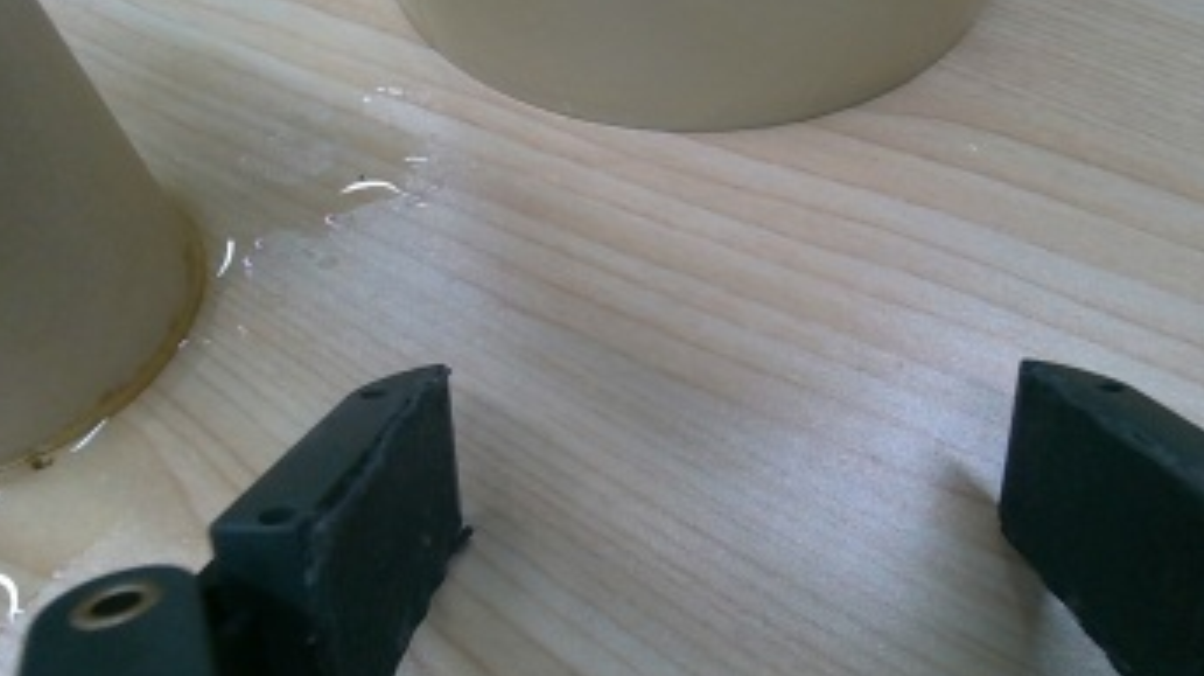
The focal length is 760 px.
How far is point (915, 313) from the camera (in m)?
0.120
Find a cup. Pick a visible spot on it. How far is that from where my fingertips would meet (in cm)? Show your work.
Where the fingertips would meet: at (727, 397), depth: about 11.2 cm
Cup: at (659, 29), depth: about 12.1 cm
Forward = object depth - fingertip depth = 12.1 - 11.2 = 0.9 cm
Right of the fingertips: about -1.0 cm
Down from the fingertips: about -5.8 cm
Distance = sqrt(forward^2 + right^2 + down^2) = sqrt(0.9^2 + (-1.0)^2 + (-5.8)^2) = 6.0 cm
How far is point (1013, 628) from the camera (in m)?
0.097
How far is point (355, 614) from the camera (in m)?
0.064
